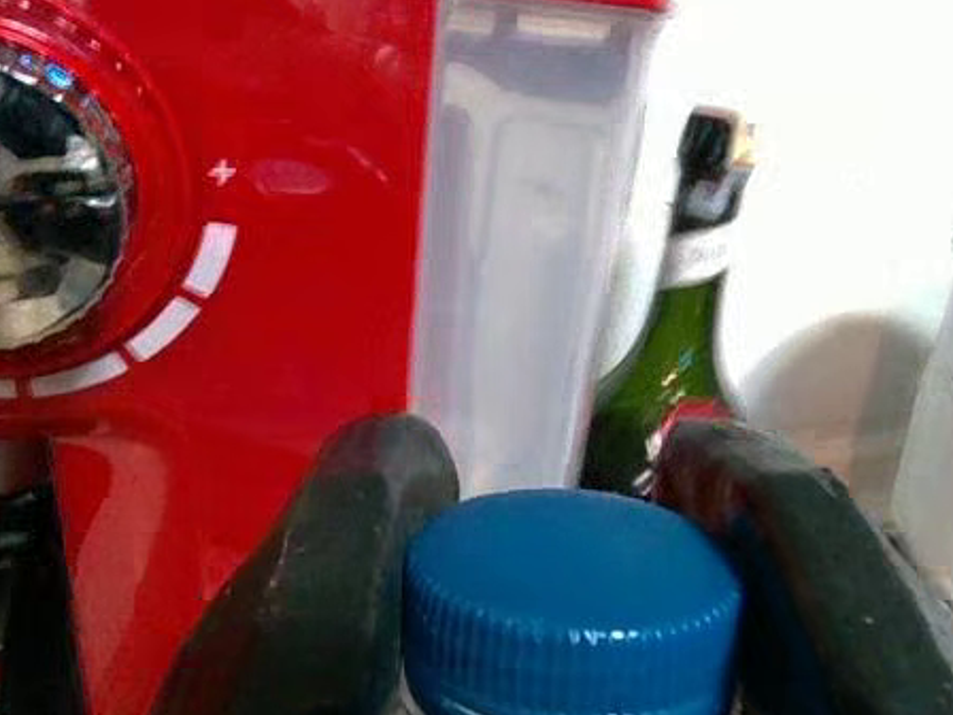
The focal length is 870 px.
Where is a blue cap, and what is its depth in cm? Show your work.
Position in the image: (571, 616)
Endpoints: (405, 634), (734, 634)
Size in pixels = 734 - 405 = 329 px
Actual size ~ 2.7 cm
Distance from the camera = focal length * actual size / size in pixels = 870 * 2.7 / 329 = 7.1 cm
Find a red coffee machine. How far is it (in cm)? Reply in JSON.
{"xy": [184, 164], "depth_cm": 14.9}
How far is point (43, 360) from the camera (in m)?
0.156
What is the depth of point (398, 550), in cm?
7.5
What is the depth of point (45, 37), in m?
0.133
